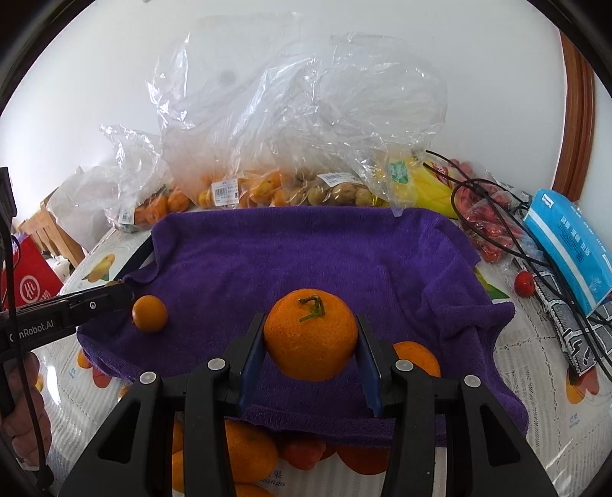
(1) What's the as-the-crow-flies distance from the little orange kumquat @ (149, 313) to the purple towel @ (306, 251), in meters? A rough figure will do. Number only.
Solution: 0.16
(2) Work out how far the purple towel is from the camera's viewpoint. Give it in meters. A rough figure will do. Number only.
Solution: 0.24
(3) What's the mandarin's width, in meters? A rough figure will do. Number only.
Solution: 0.04
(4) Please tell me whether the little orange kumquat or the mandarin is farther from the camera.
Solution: little orange kumquat
